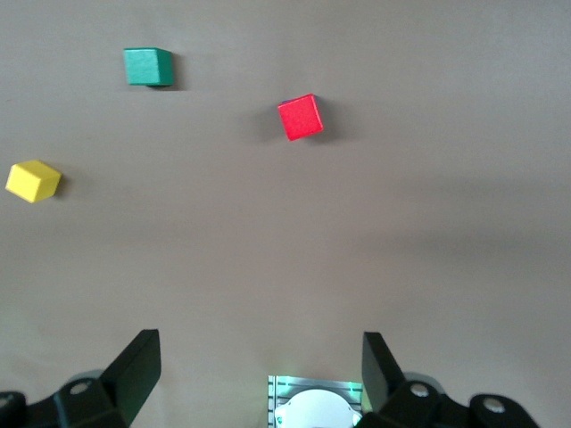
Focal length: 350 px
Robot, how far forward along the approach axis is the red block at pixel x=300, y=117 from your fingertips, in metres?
Roughly 0.341m.
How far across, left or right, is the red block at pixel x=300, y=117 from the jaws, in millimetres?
Right by 31mm.
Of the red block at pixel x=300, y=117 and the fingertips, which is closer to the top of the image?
The red block at pixel x=300, y=117.
